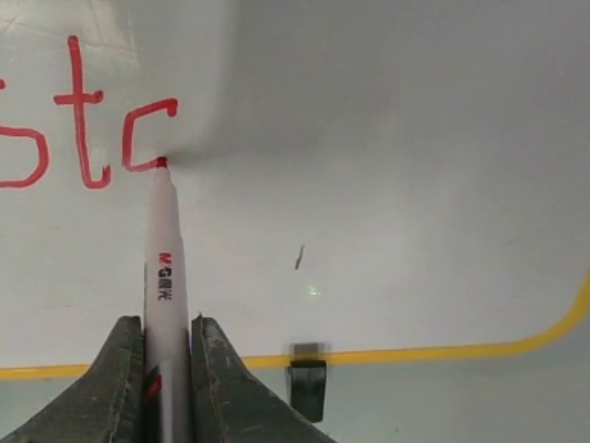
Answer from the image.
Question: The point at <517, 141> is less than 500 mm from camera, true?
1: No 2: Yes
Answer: 2

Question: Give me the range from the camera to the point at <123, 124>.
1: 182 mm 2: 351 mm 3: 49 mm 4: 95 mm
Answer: 1

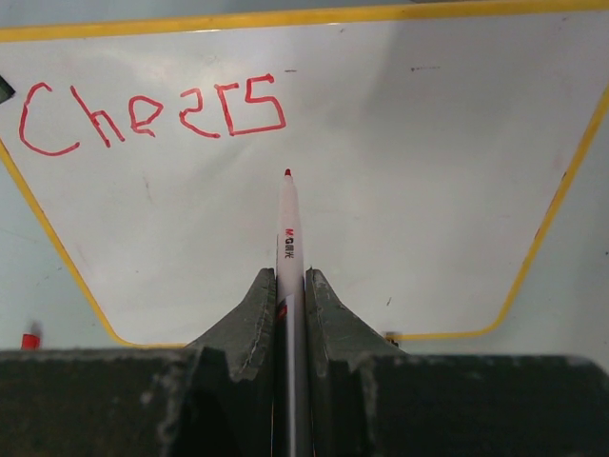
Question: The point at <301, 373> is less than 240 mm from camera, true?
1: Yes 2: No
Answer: 1

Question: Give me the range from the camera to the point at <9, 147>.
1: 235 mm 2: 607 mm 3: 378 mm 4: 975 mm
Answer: 1

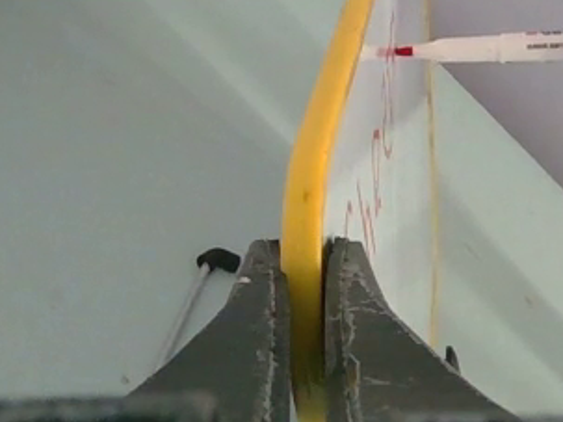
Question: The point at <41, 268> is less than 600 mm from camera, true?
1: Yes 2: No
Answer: 1

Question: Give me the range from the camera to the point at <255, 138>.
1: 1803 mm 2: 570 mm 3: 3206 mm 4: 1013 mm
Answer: 2

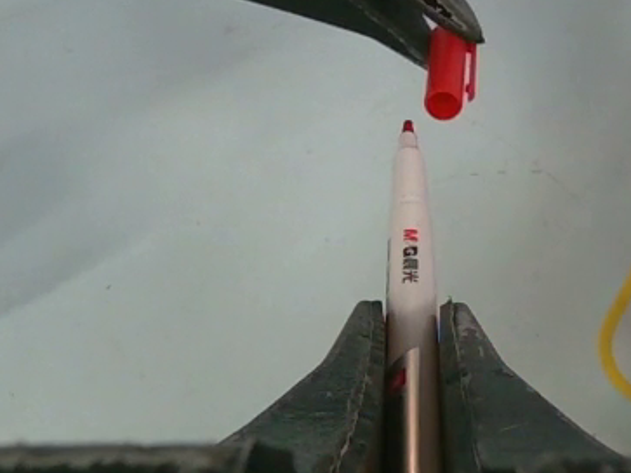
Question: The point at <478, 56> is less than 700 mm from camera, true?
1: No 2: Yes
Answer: 2

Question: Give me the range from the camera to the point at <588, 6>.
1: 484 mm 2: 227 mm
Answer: 1

